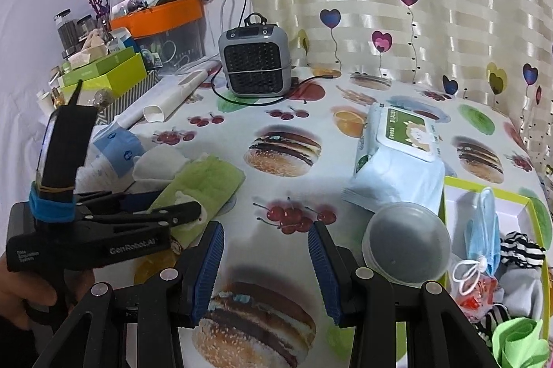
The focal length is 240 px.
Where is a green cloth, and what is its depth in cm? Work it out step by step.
Location: (209, 181)
Edges: (174, 177), (217, 213)
Size in pixels = sqrt((217 - 174)**2 + (213 - 177)**2) = 56 px
True size ~ 5.8 cm
Distance from the camera = focal length * true size / size in pixels = 240 * 5.8 / 56 = 24.9 cm
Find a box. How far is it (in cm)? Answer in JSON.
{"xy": [105, 64], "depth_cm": 46.6}
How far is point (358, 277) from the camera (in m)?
0.074
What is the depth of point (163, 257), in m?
0.215
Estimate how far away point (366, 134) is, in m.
0.255
